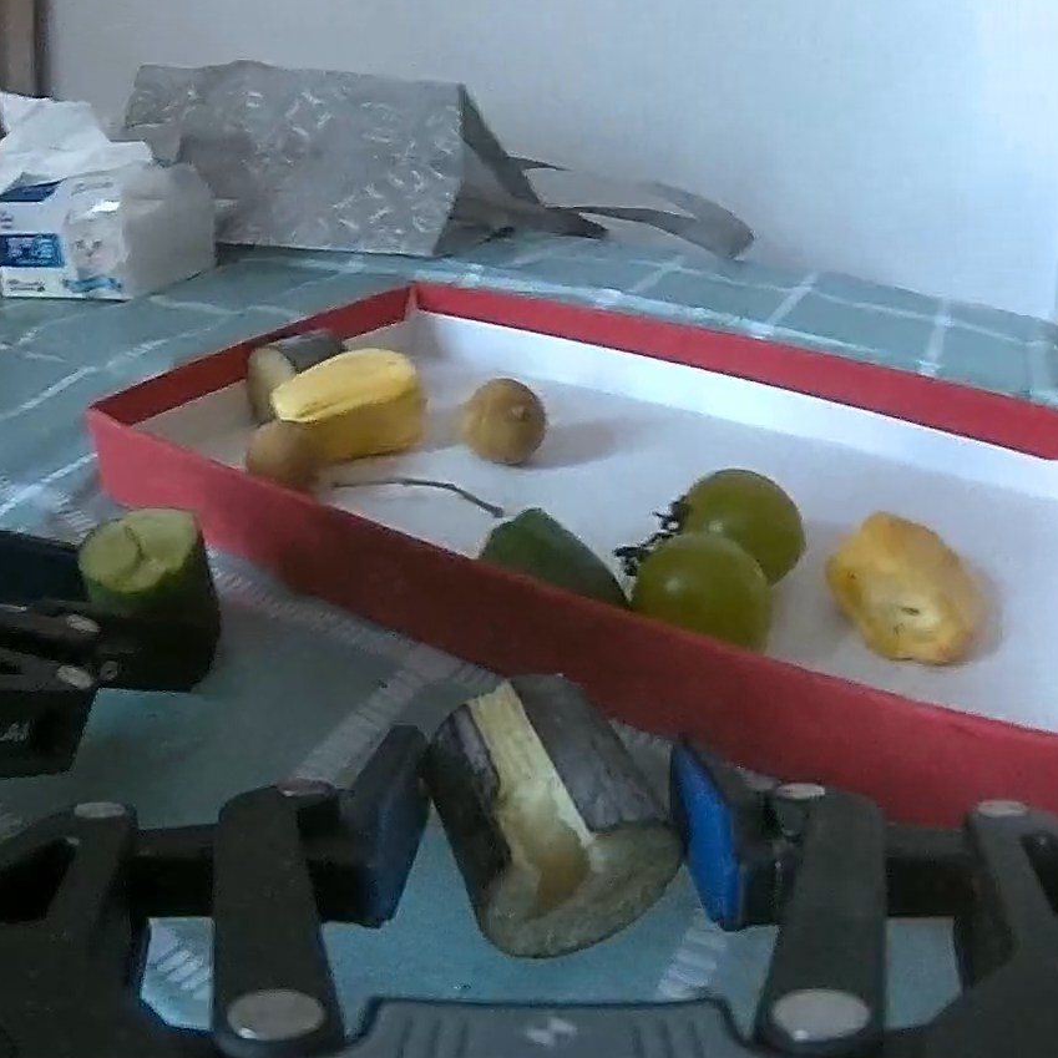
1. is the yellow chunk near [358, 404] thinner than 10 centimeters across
yes
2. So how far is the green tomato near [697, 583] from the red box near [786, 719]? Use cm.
Somewhere around 4.3 centimeters.
